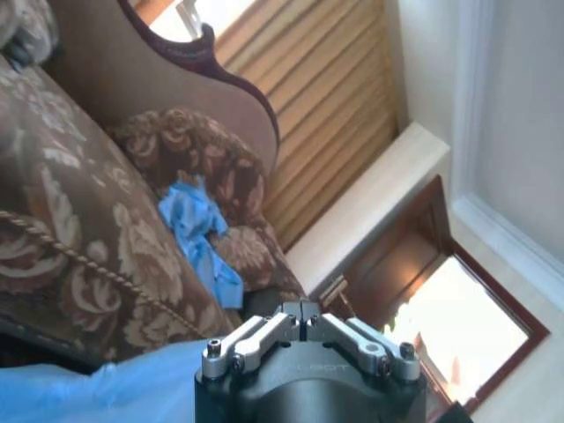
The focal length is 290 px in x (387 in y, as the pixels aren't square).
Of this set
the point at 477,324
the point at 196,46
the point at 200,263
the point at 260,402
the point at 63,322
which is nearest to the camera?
the point at 260,402

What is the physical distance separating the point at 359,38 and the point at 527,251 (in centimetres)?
214.2

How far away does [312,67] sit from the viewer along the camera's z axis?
2.563 meters

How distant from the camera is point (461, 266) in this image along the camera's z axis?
2.899 meters

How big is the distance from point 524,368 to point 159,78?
3.200 metres

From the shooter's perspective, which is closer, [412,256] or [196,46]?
[196,46]

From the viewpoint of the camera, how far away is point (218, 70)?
5.282ft

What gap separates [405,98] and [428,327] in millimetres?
1758

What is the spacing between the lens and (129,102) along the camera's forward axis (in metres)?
1.280

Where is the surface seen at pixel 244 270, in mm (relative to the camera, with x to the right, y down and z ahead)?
(-199, 201, 1338)

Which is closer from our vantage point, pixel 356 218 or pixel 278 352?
pixel 278 352

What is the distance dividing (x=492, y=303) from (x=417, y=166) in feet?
3.983

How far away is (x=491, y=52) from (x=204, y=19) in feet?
6.936

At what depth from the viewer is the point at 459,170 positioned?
9.003ft

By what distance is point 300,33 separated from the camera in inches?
93.82

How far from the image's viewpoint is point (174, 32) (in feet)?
6.749

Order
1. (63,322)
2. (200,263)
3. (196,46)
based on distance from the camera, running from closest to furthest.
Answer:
(63,322)
(200,263)
(196,46)

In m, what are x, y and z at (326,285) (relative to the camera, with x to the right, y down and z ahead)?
(0.367, 0.505, 2.667)

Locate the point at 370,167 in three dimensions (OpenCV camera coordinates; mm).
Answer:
(836, -345, 2865)

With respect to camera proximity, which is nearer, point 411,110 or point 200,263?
point 200,263

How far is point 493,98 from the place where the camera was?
2.253m

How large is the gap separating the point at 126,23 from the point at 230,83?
57.0 centimetres

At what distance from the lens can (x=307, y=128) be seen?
2.831 meters
